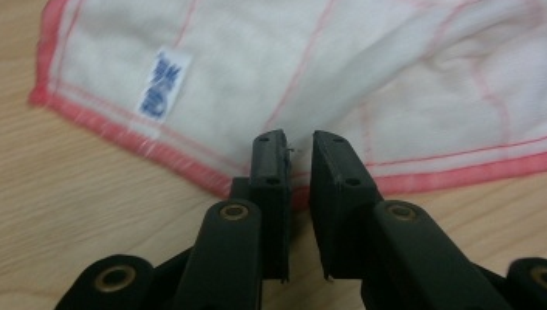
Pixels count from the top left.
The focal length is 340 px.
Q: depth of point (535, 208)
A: about 0.113 meters
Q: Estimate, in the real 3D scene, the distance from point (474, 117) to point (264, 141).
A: about 0.071 meters
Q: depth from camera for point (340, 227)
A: about 0.076 meters
